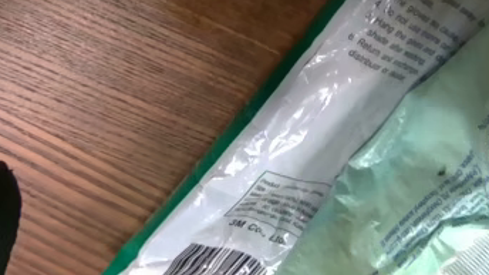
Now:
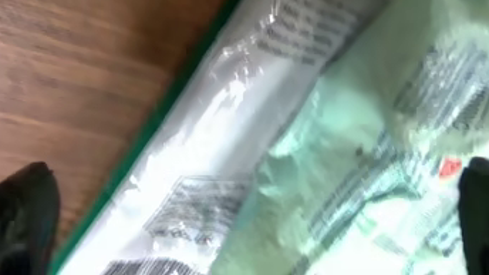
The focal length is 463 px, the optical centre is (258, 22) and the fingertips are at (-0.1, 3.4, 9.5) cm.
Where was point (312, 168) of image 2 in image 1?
[391, 183]
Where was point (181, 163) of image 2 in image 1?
[265, 159]
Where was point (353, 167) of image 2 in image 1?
[434, 187]
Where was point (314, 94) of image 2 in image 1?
[400, 110]
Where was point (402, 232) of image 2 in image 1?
[482, 263]
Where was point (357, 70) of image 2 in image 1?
[446, 89]
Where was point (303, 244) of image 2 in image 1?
[375, 258]
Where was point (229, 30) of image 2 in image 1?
[323, 37]
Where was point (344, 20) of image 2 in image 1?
[438, 40]
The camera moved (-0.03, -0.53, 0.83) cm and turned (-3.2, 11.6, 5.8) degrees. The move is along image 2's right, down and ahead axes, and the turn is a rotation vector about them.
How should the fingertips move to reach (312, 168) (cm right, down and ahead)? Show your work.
Same point in image 1: (391, 183)
Lens distortion: small
Without the rotation = (391, 183) rotated by (3.2, -11.6, -5.8) degrees = (306, 140)
Disparity in y = 140 - 168 = -28 px
Pixels from centre = 140 - 22 = 118 px
Depth = (focal length × move down - pixels from centre × move ahead) / disparity = (463 × (-0.53) - 118 × 0.83) / (-28) = (-245.39 - 97.94) / (-28) = -343.33 / (-28) = 12.3 cm
Right of the camera = (x - centre x) × depth / focal length = (312 - 258) × 12.3 / 463 = 1.4 cm
Down from the camera = (y - centre y) × depth / focal length = (168 - 22) × 12.3 / 463 = 3.9 cm
From the fingertips = (right, down, depth) - fingertips = (1.4, 3.9, 12.3) - (-0.1, 3.4, 9.5) = (1.5, 0.5, 2.8) cm
If I closed now, would that point be between the fingertips? no
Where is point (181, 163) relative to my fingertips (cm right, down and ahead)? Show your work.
Same point in image 1: (265, 159)
Lens distortion: small
Without the rotation = (265, 159) rotated by (3.2, -11.6, -5.8) degrees = (184, 136)
Disparity in y = 136 - 163 = -27 px
Pixels from centre = 136 - 22 = 114 px
Depth = (focal length × move down - pixels from centre × move ahead) / disparity = (463 × (-0.53) - 114 × 0.83) / (-27) = (-245.39 - 94.62) / (-27) = -340.01 / (-27) = 12.6 cm
Right of the camera = (x - centre x) × depth / focal length = (181 - 258) × 12.6 / 463 = -2.1 cm
Down from the camera = (y - centre y) × depth / focal length = (163 - 22) × 12.6 / 463 = 3.8 cm
From the fingertips = (right, down, depth) - fingertips = (-2.1, 3.8, 12.6) - (-0.1, 3.4, 9.5) = (-2.0, 0.4, 3.1) cm
If I closed now, would that point be between the fingertips? no
